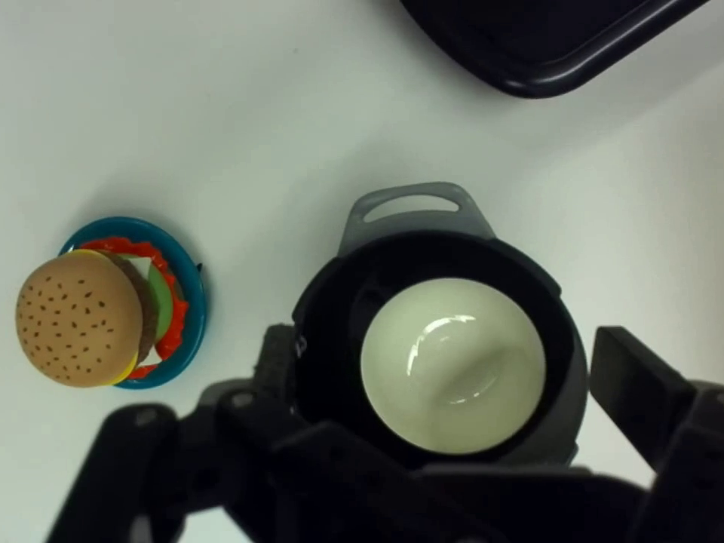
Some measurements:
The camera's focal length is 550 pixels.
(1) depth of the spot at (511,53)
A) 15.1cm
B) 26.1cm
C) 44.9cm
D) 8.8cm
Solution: B) 26.1cm
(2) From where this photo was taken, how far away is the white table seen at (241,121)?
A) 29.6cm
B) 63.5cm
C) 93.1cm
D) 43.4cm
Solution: A) 29.6cm
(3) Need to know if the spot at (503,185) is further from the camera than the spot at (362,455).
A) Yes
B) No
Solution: A) Yes
